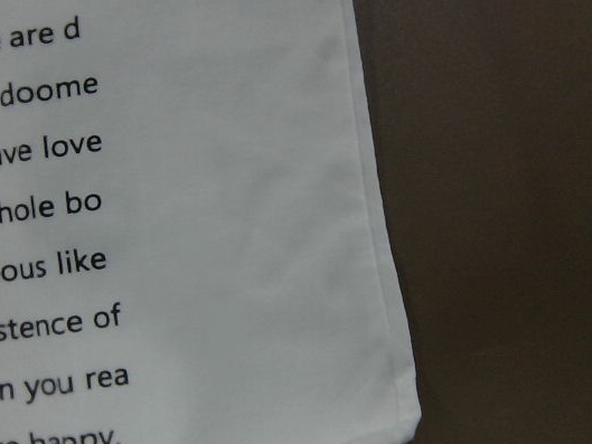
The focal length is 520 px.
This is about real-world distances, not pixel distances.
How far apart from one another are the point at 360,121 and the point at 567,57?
0.268 feet

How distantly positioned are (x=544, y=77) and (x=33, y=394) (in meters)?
0.229

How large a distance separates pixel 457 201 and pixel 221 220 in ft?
0.294

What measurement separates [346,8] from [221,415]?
0.162 meters

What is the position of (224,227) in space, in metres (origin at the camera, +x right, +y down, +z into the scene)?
(-0.027, 0.002, 0.197)

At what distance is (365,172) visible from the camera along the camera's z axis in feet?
0.643

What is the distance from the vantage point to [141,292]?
0.646 ft

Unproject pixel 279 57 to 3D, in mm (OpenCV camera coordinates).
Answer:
(-6, -63, 199)

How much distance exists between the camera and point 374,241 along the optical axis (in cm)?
19.5

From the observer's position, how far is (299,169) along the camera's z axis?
197mm

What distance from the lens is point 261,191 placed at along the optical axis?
0.646 ft

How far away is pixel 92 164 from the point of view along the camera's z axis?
199mm

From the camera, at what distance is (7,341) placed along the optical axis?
198 mm

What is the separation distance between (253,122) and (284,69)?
24 mm

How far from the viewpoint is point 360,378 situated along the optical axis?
0.192 m

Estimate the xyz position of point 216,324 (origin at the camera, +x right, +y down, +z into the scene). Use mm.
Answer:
(-30, 39, 195)

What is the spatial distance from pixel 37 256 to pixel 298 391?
11.3 centimetres

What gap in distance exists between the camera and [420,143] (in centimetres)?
19.7
